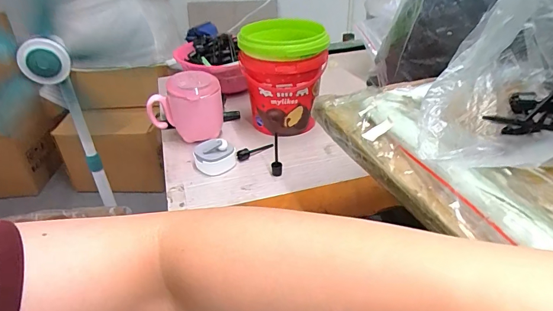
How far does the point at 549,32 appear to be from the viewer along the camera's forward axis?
0.315 meters

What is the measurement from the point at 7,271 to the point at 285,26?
53.0 centimetres

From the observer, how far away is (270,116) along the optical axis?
57.5 centimetres

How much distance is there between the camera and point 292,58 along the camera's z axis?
20.48 inches

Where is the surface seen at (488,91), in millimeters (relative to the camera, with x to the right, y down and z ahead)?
(164, -49, 287)

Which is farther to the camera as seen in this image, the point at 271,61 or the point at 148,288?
the point at 271,61

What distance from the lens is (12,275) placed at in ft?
0.492

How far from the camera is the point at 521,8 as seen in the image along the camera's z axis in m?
0.211

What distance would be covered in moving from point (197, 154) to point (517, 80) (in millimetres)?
376

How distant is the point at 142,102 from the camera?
1409 mm

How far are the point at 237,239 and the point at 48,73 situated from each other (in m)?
0.937

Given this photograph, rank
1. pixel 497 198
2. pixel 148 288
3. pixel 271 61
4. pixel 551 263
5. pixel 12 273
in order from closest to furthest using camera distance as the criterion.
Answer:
pixel 551 263, pixel 12 273, pixel 148 288, pixel 497 198, pixel 271 61

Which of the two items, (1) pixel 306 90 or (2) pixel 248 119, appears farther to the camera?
(2) pixel 248 119

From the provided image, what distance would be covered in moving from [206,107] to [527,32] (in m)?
0.403

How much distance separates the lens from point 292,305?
0.154 metres

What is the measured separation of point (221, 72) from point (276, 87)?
176mm

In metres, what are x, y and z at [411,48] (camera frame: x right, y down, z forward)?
(0.165, -0.131, 0.452)

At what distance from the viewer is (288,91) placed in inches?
21.52

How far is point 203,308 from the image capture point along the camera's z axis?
17.1cm

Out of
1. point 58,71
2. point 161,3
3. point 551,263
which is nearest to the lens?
point 551,263

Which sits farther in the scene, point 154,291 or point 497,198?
point 497,198

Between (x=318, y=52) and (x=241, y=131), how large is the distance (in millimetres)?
186

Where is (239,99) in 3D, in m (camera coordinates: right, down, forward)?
(-0.072, -0.110, 0.724)
